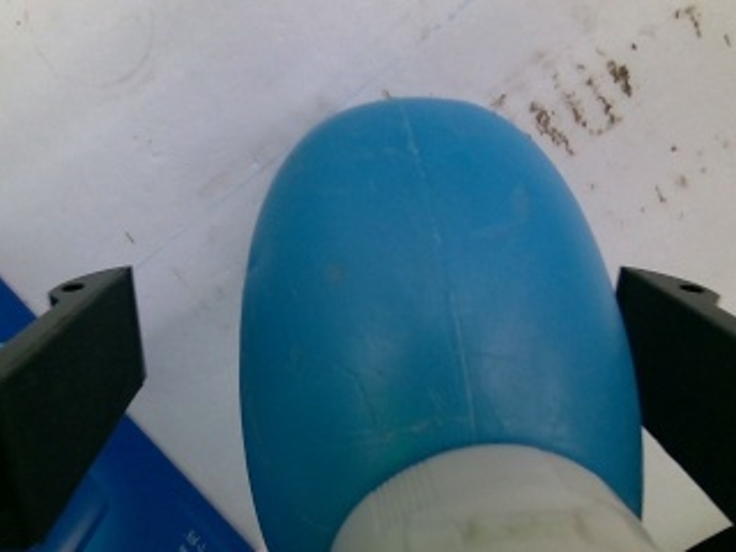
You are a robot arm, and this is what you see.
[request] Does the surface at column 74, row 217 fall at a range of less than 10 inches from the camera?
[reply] yes
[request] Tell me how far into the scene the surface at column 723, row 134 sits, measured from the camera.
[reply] 8.8 inches
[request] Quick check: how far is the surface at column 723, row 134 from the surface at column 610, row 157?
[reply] 1.9 inches
